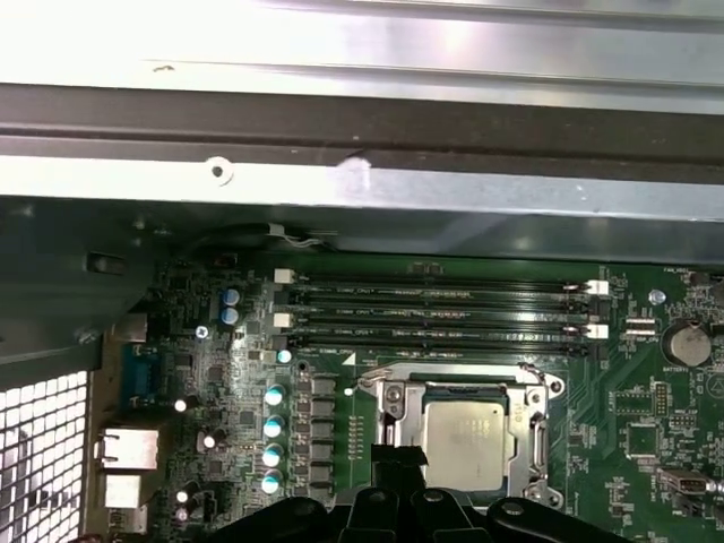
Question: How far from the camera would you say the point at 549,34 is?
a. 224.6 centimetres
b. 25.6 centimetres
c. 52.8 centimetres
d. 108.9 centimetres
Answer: b

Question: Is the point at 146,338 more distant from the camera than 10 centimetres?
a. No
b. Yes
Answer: b

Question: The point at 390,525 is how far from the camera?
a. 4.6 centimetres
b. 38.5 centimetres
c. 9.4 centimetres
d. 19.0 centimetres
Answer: c

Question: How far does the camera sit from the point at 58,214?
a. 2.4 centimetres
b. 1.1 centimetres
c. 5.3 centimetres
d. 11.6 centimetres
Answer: d

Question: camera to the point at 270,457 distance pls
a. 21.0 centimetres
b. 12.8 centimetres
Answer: a

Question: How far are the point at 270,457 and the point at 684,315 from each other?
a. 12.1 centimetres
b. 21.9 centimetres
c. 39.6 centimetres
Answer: b

